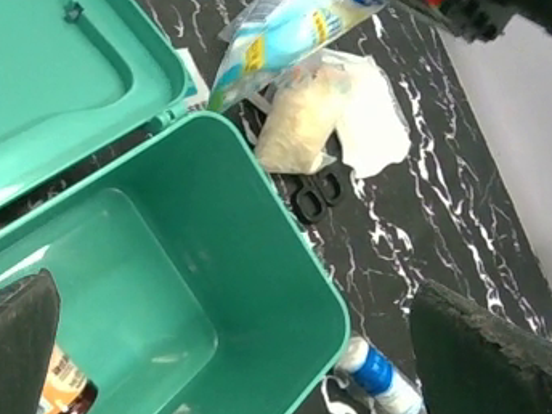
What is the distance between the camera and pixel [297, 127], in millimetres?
~488 millimetres

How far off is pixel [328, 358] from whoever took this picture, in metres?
~0.351 metres

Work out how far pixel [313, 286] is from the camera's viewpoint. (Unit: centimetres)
~36.7 centimetres

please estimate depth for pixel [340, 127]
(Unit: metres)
~0.579 metres

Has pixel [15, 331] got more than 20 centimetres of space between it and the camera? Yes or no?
No

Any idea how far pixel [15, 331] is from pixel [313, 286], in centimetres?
~25.9 centimetres

